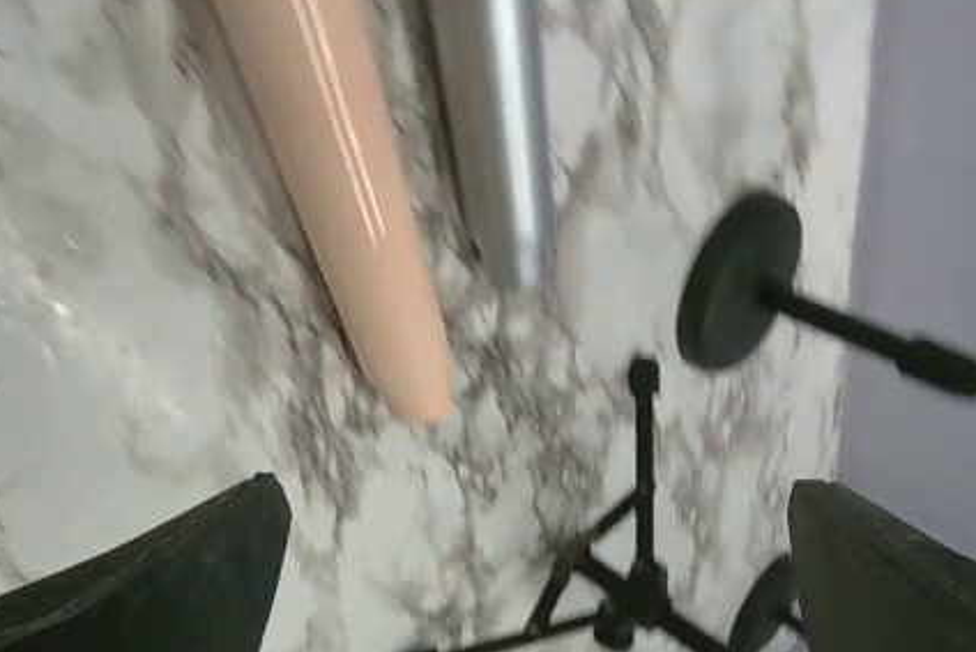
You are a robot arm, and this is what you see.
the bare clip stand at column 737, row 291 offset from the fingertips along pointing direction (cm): 28.0
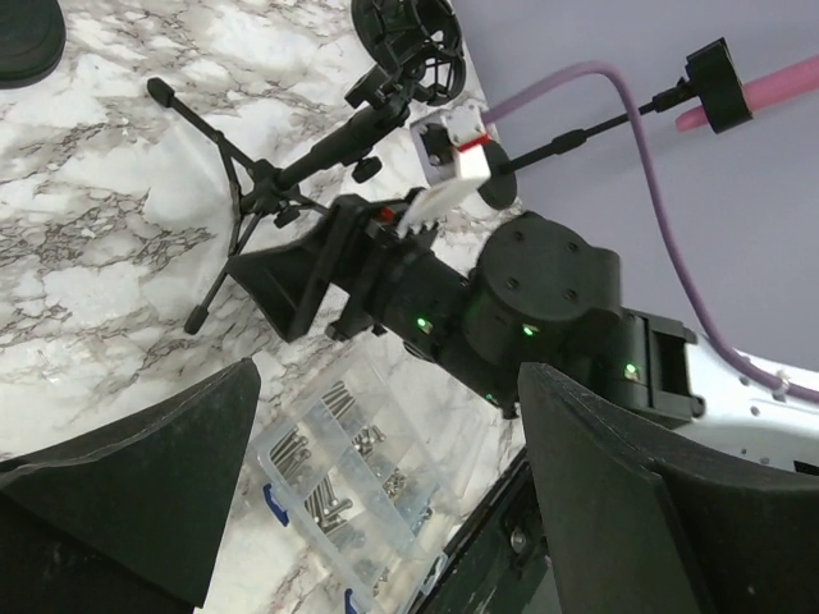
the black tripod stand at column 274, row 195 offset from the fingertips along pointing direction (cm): 22.7
